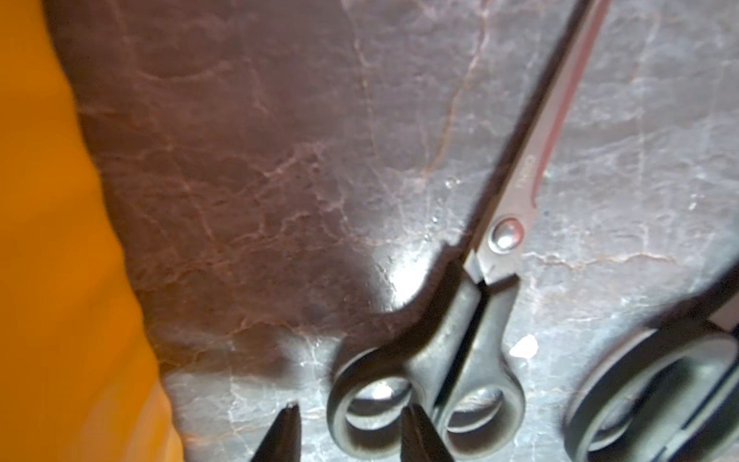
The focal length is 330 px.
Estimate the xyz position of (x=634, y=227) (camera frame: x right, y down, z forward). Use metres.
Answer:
(0.074, -0.001, 0.096)

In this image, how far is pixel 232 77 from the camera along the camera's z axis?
6.7 cm

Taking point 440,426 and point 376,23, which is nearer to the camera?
point 376,23

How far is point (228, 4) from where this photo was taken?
62 millimetres

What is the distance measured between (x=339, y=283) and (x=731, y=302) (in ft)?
0.393

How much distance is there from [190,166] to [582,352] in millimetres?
129

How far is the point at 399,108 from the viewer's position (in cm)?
7.4

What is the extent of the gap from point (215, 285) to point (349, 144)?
4.9cm

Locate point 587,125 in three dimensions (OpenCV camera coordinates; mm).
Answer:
(52, -24, 82)

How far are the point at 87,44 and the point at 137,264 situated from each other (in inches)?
1.80

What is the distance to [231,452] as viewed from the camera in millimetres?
111

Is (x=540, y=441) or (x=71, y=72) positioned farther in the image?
(x=540, y=441)

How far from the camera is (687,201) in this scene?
0.095 metres

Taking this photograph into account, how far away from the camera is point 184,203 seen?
0.247 feet

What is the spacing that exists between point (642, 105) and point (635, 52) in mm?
12

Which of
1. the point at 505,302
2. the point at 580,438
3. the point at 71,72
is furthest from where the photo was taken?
the point at 580,438

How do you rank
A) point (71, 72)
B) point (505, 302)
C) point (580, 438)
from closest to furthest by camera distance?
point (71, 72)
point (505, 302)
point (580, 438)

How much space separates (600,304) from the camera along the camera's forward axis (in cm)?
10.6

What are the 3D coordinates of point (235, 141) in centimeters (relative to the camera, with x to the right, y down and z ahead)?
(-3.0, -1.9, 7.2)

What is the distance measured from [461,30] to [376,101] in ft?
0.071

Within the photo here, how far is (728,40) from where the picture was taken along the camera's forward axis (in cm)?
7.9

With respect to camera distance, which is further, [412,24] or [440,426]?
[440,426]

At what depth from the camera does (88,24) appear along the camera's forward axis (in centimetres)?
6.0
